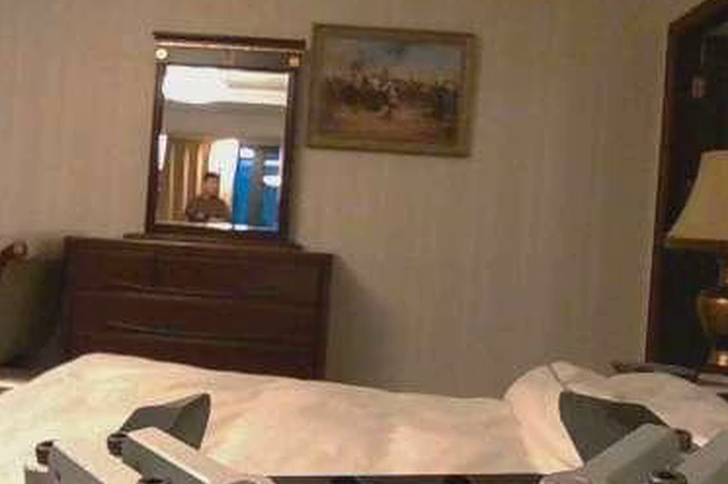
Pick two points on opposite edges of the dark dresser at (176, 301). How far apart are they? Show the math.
Real size ≈ 110.4 cm
Endpoints: (64, 292), (327, 315)
Size in the image = √((327 − 64)² + (315 − 292)²) = 264 px
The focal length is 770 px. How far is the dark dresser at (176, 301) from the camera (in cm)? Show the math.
Distance from the camera = focal length × real size ÷ size in the image = 770 × 110.4 ÷ 264 = 322.0 cm
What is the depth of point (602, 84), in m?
3.661
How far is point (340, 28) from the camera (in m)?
3.664
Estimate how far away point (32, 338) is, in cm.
335.0
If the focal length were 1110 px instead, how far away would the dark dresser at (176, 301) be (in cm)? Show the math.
Distance from the camera = focal length × real size ÷ size in the image = 1110 × 110.4 ÷ 264 = 464.2 cm
